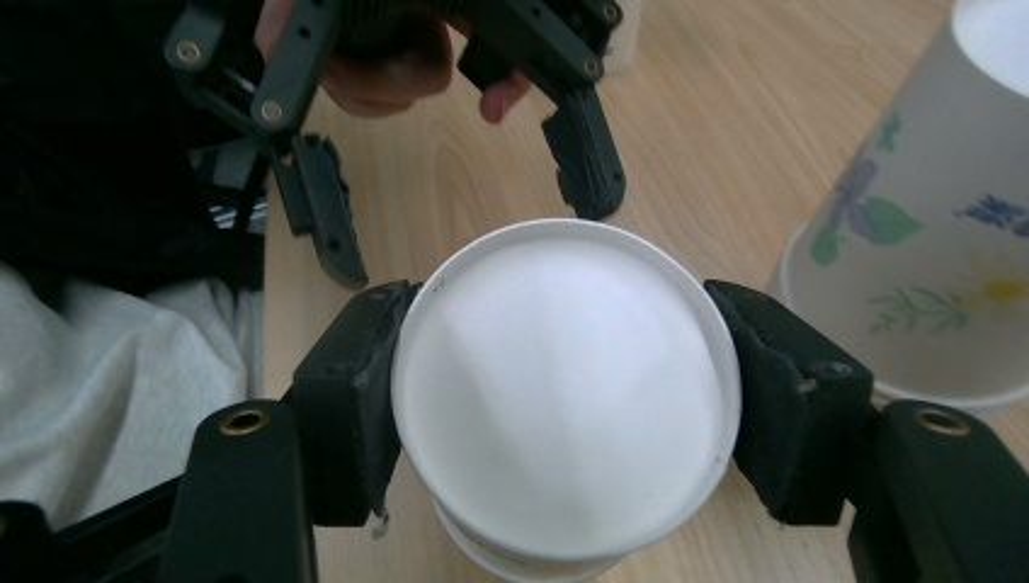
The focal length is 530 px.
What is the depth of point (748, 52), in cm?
36.6
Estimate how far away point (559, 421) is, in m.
0.08
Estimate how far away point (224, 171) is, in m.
0.37
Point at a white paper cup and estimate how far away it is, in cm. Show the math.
Pixel: (566, 370)
Opposite edges: (484, 239), (649, 543)
Span in pixels = √((649 - 484)² + (543 - 239)²) = 346 px
True span ≈ 5.1 cm
Distance = focal length × true span / span in pixels = 530 × 5.1 / 346 = 7.8 cm
